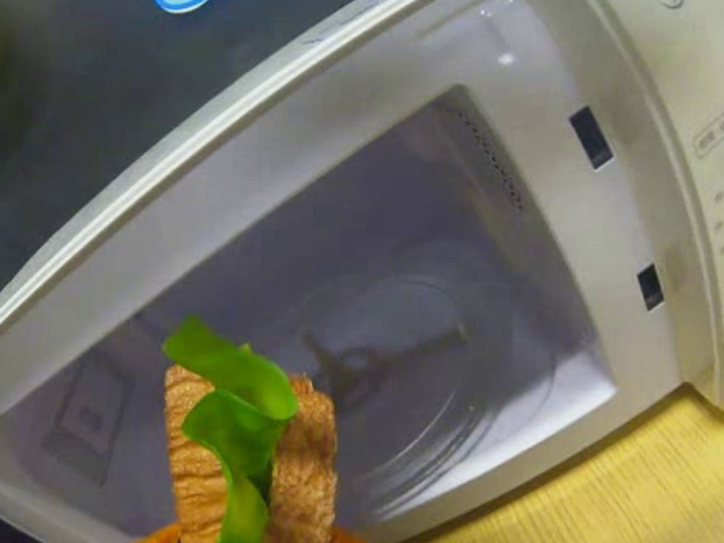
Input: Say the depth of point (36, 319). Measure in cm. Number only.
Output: 14.7
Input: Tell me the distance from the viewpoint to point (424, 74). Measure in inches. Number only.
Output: 5.4
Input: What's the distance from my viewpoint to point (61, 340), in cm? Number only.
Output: 15.2
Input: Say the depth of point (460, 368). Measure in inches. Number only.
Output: 10.9
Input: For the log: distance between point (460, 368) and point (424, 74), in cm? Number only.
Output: 18.8
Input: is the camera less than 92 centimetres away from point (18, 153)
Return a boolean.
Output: true
